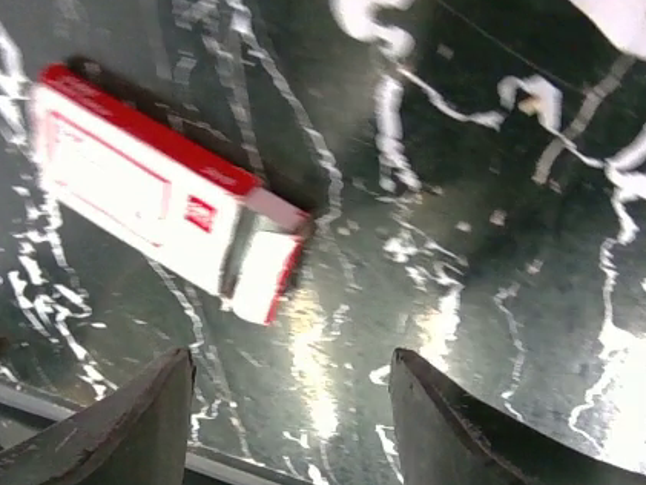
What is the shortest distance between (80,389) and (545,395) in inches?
8.78

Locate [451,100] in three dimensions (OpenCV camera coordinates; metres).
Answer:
(0.026, -0.029, 0.126)

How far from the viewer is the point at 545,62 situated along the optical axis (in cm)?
11.5

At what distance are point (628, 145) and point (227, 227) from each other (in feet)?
0.311

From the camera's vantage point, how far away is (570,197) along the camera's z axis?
12.6 centimetres

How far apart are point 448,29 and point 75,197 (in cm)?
12.1

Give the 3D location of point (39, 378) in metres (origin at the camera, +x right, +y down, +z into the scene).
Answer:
(-0.149, 0.071, 0.303)

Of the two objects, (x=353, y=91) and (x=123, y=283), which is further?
(x=123, y=283)

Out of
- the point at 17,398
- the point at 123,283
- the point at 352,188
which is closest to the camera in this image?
the point at 352,188

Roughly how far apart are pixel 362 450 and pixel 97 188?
0.125 meters

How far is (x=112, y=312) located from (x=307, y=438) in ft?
0.297

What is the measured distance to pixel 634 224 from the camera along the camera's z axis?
123mm

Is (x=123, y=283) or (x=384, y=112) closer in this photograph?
(x=384, y=112)

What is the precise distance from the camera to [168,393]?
0.115m

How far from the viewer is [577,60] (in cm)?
11.2

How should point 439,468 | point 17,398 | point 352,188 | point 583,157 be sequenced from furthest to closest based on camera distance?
point 17,398 → point 352,188 → point 583,157 → point 439,468

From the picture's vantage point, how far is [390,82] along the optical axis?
0.130m

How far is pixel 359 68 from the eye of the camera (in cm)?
13.1

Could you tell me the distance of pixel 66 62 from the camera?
169mm

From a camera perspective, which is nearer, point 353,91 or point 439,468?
point 439,468

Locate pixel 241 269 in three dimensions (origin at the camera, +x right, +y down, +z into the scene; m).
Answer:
(-0.023, 0.008, 0.167)

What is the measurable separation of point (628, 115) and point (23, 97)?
167mm

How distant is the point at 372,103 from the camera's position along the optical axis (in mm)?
135
